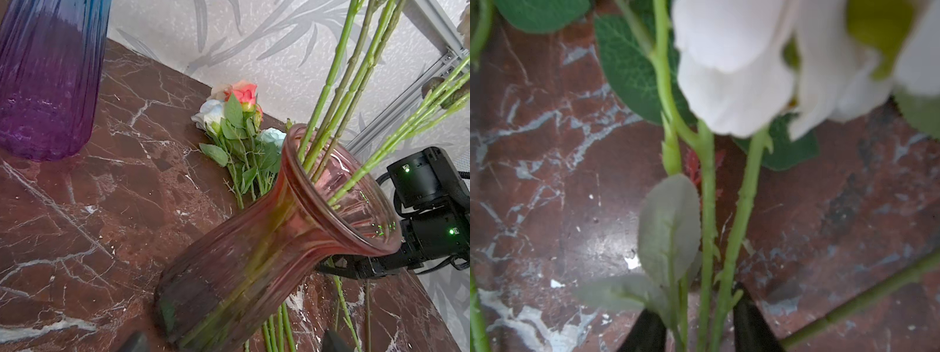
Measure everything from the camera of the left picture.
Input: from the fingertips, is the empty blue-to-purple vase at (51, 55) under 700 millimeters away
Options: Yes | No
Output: Yes
